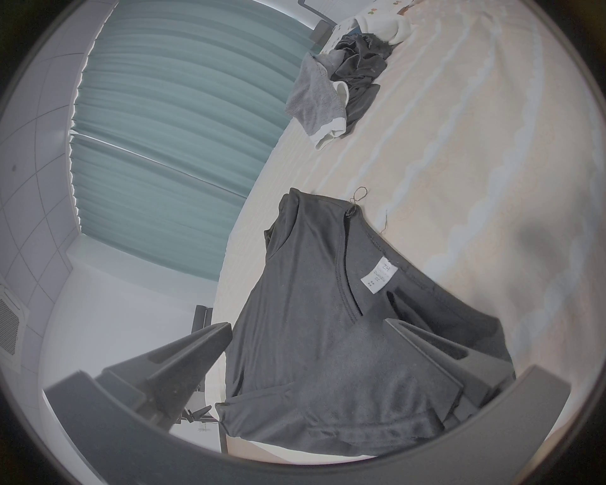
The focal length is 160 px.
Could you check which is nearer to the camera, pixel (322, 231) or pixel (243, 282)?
Pixel (322, 231) is closest.

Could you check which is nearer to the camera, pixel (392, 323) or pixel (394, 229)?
Pixel (392, 323) is closest.

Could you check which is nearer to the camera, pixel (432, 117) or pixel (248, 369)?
Pixel (432, 117) is closest.

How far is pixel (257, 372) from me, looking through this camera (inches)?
That's 10.1 in.

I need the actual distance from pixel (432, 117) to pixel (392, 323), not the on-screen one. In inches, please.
It's about 8.4 in.

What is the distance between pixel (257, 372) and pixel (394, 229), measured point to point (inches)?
They're about 13.1 in apart.

